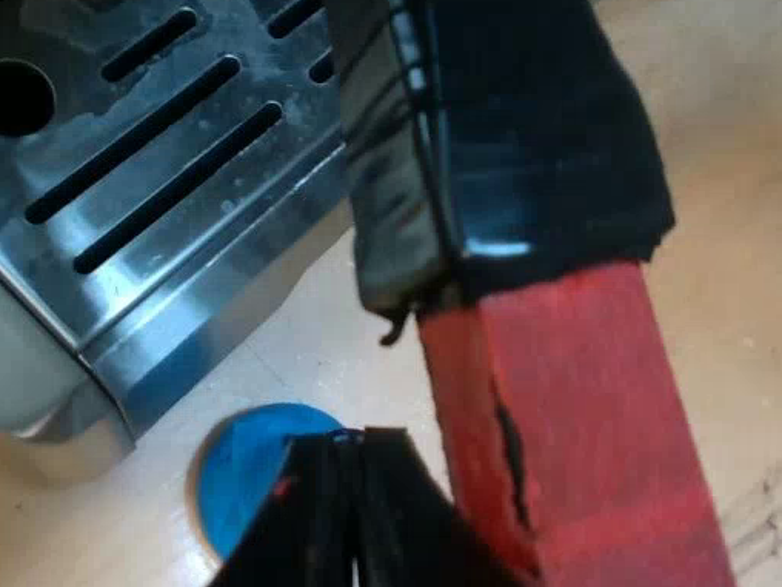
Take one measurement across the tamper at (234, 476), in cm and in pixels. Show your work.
Actual size ≈ 4.2 cm
Opposite edges: (198, 518), (299, 404)
Size in pixels = √((299 - 198)² + (518 - 404)²) = 152 px
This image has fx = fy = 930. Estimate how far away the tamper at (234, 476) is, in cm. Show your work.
Distance from the camera = focal length · actual size / size in pixels = 930 · 4.2 / 152 = 25.7 cm
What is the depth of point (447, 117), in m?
0.095
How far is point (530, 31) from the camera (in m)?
0.100
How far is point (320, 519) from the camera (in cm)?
9.2
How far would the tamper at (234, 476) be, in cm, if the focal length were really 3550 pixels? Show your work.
Distance from the camera = focal length · actual size / size in pixels = 3550 · 4.2 / 152 = 98.1 cm
